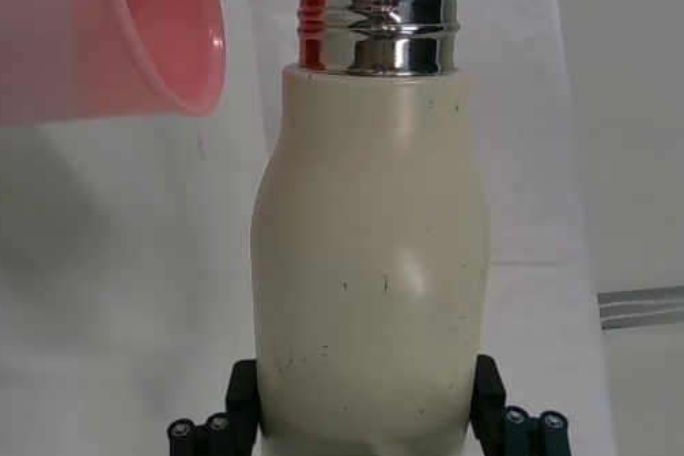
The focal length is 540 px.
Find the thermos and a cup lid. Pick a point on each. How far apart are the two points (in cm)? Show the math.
Thermos: at (373, 275), depth ~ 13.0 cm
Cup lid: at (67, 18), depth ~ 11.7 cm
Difference in the image plane ~ 8.9 cm
Depth difference = 13.0 - 11.7 = 1.3 cm
Total distance = sqrt(difference in the image plane**2 + depth difference**2) = sqrt(8.9**2 + 1.3**2) = 9.0 cm
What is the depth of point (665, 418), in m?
0.75
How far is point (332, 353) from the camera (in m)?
0.14
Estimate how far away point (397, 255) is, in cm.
12.9
